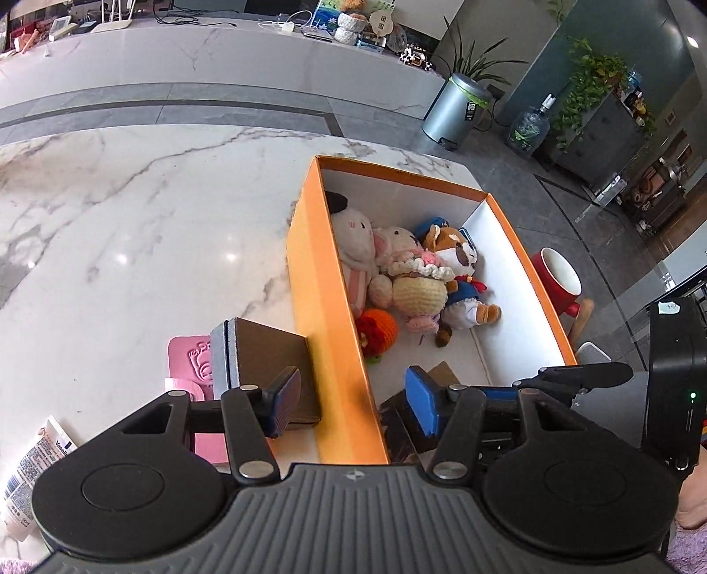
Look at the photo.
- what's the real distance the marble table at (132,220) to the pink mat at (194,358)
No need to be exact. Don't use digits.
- eighteen centimetres
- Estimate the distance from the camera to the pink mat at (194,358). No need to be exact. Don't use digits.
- twenty-two centimetres
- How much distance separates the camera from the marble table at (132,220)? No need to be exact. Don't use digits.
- twenty-eight centimetres
